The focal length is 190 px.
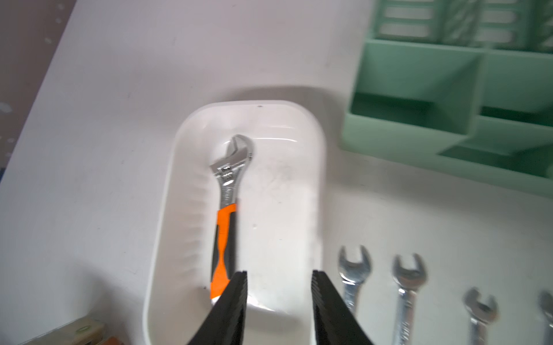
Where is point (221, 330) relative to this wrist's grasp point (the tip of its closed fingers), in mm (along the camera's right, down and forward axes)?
(-18, -3, -34)

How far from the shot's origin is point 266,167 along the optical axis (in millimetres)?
248

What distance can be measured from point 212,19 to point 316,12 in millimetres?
170

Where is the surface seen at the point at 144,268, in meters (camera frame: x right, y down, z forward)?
(-0.177, 0.122, 0.260)

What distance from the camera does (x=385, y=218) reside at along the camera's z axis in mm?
212

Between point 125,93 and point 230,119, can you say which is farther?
point 125,93

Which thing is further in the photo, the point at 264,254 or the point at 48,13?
the point at 48,13

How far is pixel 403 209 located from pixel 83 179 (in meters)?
0.46

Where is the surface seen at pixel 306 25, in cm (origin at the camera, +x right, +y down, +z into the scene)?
(4.4, -19.7, 28.0)

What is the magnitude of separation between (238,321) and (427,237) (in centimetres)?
21.1

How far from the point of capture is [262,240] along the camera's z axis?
23.1cm

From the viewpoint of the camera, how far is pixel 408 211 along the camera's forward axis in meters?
0.21

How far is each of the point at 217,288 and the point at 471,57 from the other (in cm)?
31.7

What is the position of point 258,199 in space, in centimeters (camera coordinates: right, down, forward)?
(-2.2, 3.3, 24.2)

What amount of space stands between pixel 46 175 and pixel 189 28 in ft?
1.11

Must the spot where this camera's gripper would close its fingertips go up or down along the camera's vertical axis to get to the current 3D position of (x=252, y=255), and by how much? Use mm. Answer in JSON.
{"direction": "down", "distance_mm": 43}

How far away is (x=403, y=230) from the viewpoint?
206mm

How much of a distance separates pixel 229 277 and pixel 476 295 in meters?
0.25

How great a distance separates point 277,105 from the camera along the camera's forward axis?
21.4cm

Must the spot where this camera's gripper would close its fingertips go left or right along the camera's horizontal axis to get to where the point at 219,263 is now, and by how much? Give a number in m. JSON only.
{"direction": "left", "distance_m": 0.067}

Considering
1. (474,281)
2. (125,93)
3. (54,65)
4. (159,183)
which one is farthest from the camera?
(54,65)

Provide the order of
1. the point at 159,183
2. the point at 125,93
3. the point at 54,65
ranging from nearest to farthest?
1. the point at 159,183
2. the point at 125,93
3. the point at 54,65

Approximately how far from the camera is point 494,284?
0.18m

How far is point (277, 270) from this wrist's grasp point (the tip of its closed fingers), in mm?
138

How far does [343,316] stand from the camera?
65 millimetres

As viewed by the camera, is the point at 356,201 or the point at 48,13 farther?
the point at 48,13

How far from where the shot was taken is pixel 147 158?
29.2 centimetres
